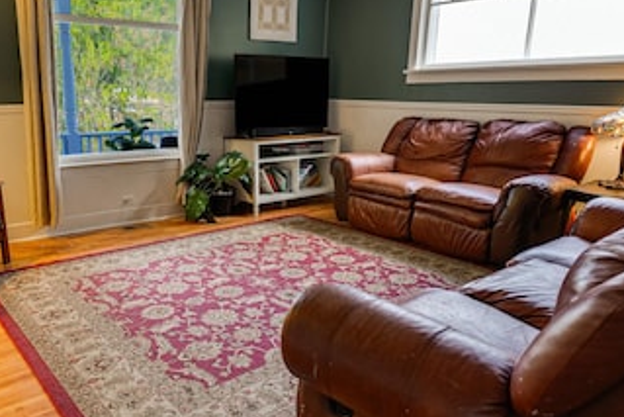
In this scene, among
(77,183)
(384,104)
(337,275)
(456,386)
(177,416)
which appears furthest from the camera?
(384,104)

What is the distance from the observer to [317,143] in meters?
5.16

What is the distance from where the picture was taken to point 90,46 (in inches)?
151

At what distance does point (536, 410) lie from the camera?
3.38 feet

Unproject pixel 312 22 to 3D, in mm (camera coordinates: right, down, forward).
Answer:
(-56, -1904, 5265)

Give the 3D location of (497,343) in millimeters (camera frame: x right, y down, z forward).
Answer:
(524, 400, 1592)

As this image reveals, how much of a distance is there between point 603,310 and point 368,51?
14.7 ft

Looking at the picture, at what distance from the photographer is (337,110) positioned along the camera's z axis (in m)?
5.42

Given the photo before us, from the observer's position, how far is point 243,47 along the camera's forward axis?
4732 millimetres

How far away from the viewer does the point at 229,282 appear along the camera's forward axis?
2.93 m

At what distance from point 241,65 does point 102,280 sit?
241 centimetres

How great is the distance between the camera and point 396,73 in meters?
4.95

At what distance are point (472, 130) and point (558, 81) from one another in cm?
65

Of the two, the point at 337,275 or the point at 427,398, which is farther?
the point at 337,275

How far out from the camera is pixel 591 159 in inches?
152

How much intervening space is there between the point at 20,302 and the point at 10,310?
0.10 metres

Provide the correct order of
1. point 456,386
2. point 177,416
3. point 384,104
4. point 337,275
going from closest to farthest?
point 456,386 → point 177,416 → point 337,275 → point 384,104

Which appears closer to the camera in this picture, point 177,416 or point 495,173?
point 177,416

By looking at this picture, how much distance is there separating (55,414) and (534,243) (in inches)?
117

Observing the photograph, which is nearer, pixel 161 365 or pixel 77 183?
pixel 161 365

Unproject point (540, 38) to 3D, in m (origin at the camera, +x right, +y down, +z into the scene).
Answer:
(1.66, -1.28, 4.17)

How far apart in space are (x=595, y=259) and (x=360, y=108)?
417 centimetres

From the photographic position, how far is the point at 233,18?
459 cm
